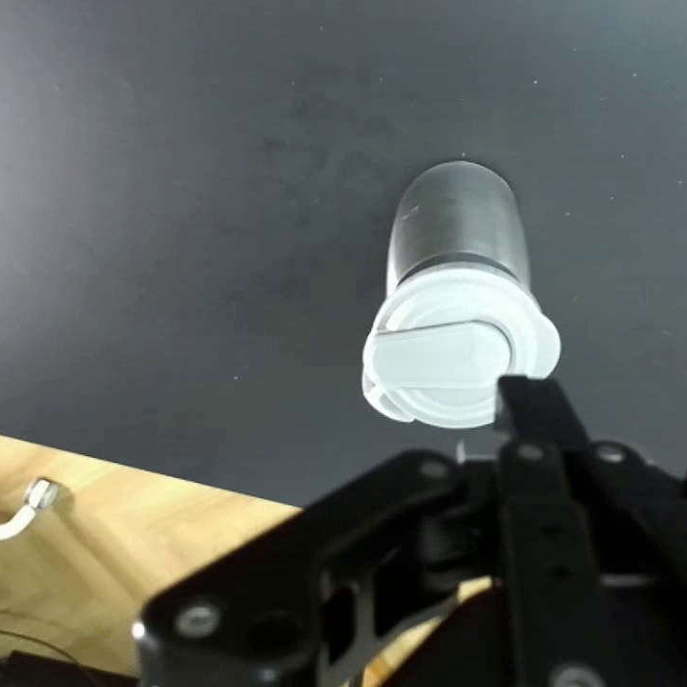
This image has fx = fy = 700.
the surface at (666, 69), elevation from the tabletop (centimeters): 0
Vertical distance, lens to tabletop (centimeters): 55
